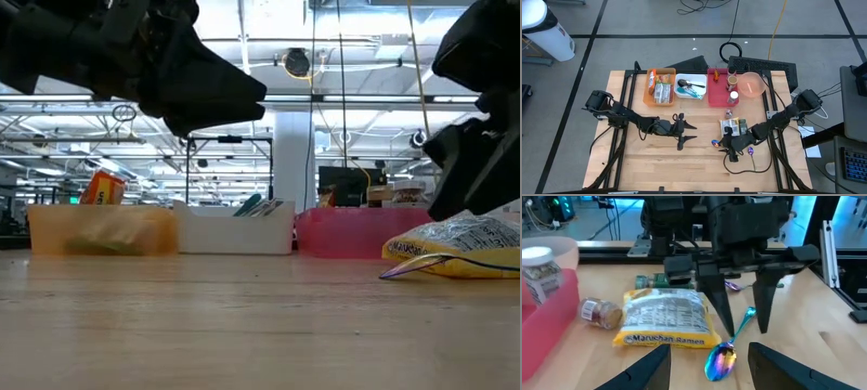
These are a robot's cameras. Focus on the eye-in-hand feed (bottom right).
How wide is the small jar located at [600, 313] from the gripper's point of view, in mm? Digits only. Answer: 38
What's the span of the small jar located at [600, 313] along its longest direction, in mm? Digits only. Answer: 60
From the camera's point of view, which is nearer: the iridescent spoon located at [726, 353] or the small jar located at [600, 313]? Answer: iridescent spoon
